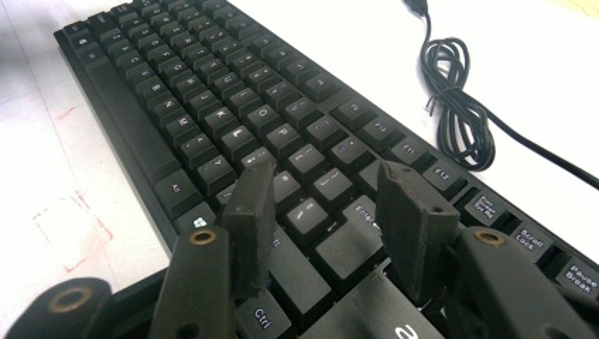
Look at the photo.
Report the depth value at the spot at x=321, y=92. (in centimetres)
17.5 centimetres.
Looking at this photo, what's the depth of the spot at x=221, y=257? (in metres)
0.063 metres.
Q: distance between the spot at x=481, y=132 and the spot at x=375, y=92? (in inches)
3.0 inches.
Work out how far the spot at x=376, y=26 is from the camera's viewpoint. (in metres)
0.255 metres.
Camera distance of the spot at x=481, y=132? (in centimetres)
15.3 centimetres.
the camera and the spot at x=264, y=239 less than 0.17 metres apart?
Yes.
